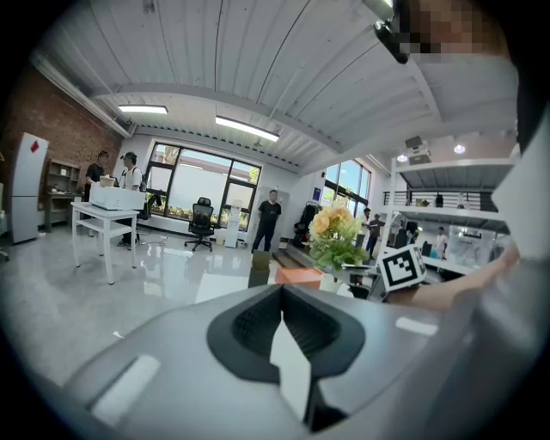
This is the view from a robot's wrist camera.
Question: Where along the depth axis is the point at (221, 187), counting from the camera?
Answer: 3650 millimetres.

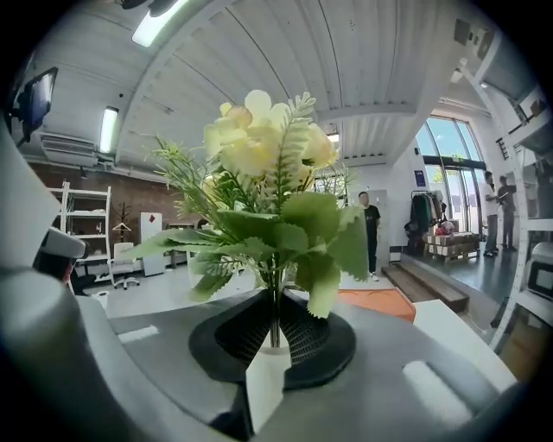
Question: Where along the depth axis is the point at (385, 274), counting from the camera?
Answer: 1982 millimetres.

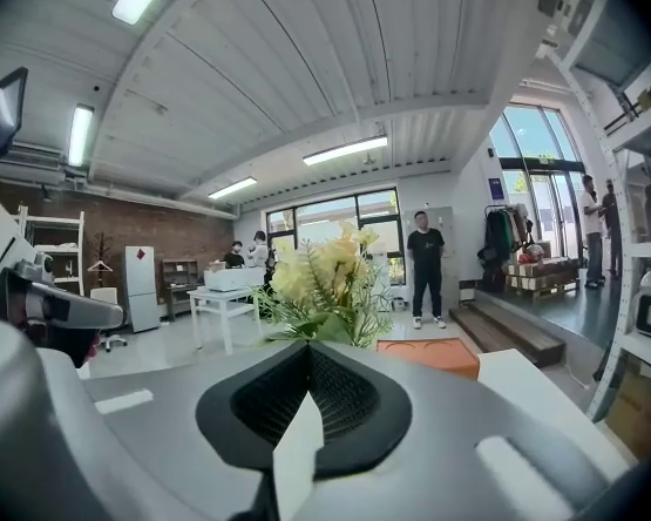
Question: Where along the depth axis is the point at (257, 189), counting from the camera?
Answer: 3842 millimetres.

